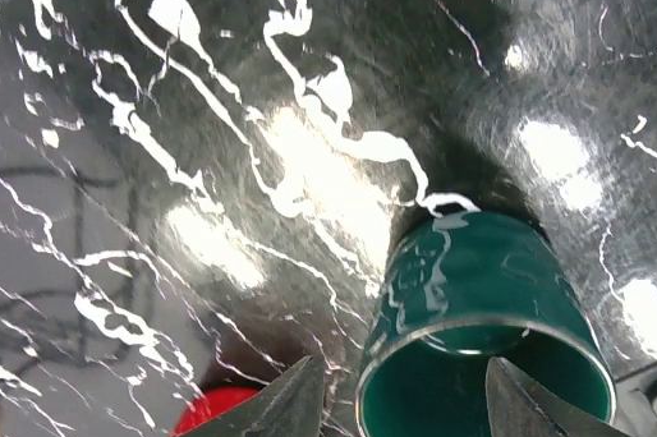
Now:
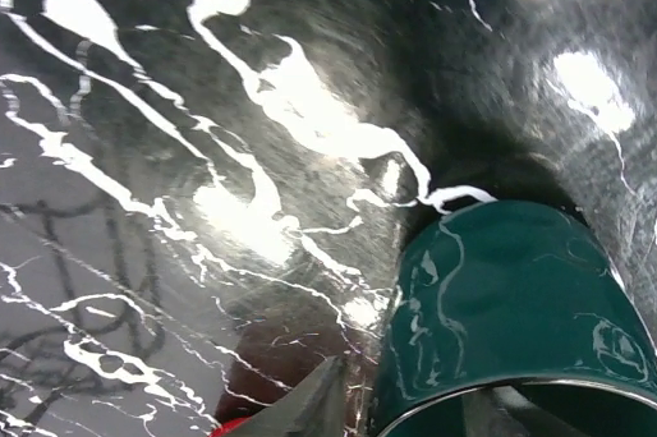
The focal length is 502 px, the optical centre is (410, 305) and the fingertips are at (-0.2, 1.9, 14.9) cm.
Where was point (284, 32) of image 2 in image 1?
[333, 54]
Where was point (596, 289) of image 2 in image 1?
[554, 288]
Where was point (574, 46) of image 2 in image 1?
[549, 97]
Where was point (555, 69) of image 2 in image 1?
[533, 112]
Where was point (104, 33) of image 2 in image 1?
[191, 35]
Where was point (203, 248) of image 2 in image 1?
[228, 221]
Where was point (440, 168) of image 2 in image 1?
[437, 177]
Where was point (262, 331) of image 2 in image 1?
[262, 304]
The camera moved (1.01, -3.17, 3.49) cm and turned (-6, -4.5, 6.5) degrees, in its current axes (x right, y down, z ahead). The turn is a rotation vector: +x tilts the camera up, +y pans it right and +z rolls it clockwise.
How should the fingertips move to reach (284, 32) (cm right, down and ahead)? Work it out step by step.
Same point in image 1: (333, 54)
Lens distortion: small
With the camera's turn undone = (333, 54) rotated by (6, 4.5, -6.5) degrees = (337, -3)
Parallax in x = 337 − 284 = 53 px
Pixels from centre = 337 − 410 = -73 px
Depth = (focal length × move right − pixels from centre × move ahead) ÷ parallax = (502 × 1.01 − (-73) × 3.49) ÷ 53 = (507.02 − (-254.77)) ÷ 53 = 761.79 ÷ 53 = 14.4 cm
Right of the camera = (x − centre x) × depth ÷ focal length = (284 − 410) × 14.4 ÷ 502 = -3.6 cm
Down from the camera = (y − centre y) × depth ÷ focal length = (32 − 305) × 14.4 ÷ 502 = -7.8 cm
Offset = (right, down, depth) − fingertips = (-3.6, -7.8, 14.4) − (-0.2, 1.9, 14.9) = (-3.4, -9.7, -0.5) cm
Between the fingers? no
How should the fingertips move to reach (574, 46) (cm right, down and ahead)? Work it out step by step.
Same point in image 1: (549, 97)
Lens distortion: small
With the camera's turn undone = (549, 97) rotated by (6, 4.5, -6.5) degrees = (571, 8)
Parallax in y = 8 − 46 = -38 px
Pixels from centre = 8 − 305 = -297 px
Depth = (focal length × move down − pixels from centre × move ahead) ÷ parallax = (502 × (-3.17) − (-297) × 3.49) ÷ (-38) = (-1591.34 − (-1036.53)) ÷ (-38) = -554.81 ÷ (-38) = 14.6 cm
Right of the camera = (x − centre x) × depth ÷ focal length = (574 − 410) × 14.6 ÷ 502 = 4.8 cm
Down from the camera = (y − centre y) × depth ÷ focal length = (46 − 305) × 14.6 ÷ 502 = -7.5 cm
Offset = (right, down, depth) − fingertips = (4.8, -7.5, 14.6) − (-0.2, 1.9, 14.9) = (5.0, -9.4, -0.3) cm
Between the fingers? no
